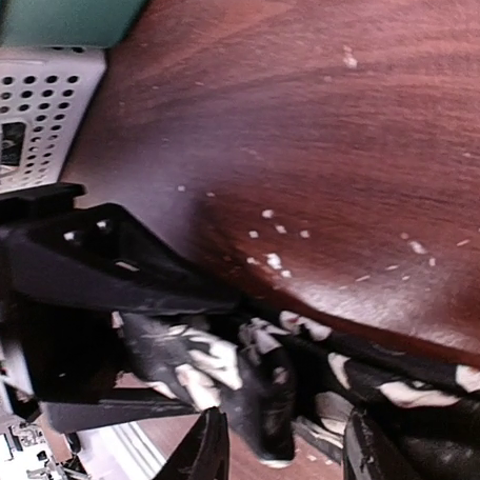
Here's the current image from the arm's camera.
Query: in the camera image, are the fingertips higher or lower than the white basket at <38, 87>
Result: lower
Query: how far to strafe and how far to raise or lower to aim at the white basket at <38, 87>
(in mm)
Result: left: 162 and up: 100
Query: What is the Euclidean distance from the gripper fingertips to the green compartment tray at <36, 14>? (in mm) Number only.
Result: 207
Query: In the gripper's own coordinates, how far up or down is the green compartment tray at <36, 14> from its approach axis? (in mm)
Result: up: 136
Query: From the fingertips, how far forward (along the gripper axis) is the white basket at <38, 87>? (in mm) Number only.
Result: 146
